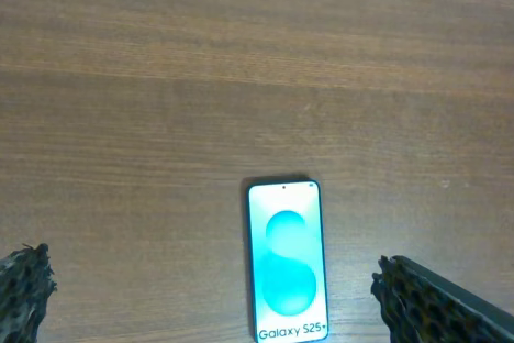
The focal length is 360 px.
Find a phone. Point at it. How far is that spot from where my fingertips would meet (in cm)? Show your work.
Where the fingertips would meet: pixel (216, 272), depth ≈ 9.5 cm
Phone: pixel (283, 209), depth ≈ 35.2 cm
Forward = object depth - fingertip depth = 35.2 - 9.5 = 25.7 cm
Right of the fingertips ≈ 6.3 cm
Down from the fingertips ≈ 2.9 cm
Total distance = sqrt(forward^2 + right^2 + down^2) = sqrt(25.7^2 + 6.3^2 + 2.9^2) = 26.6 cm
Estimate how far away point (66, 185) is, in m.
0.326
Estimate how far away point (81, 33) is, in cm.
33.8
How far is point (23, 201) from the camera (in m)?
0.319
